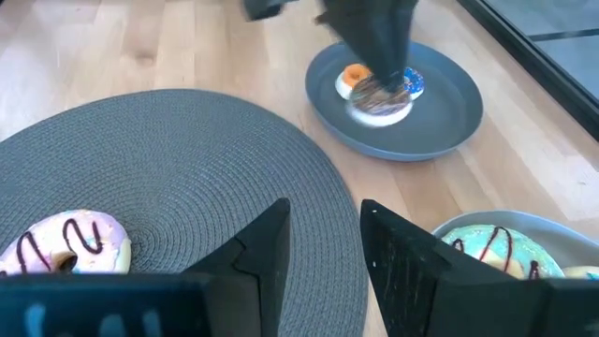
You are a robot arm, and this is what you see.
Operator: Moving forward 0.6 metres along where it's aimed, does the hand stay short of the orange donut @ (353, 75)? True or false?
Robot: False.
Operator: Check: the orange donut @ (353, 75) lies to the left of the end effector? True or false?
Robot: False.
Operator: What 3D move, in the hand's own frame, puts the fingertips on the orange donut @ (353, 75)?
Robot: 0.047 metres right, then 0.034 metres up, then 0.255 metres forward.
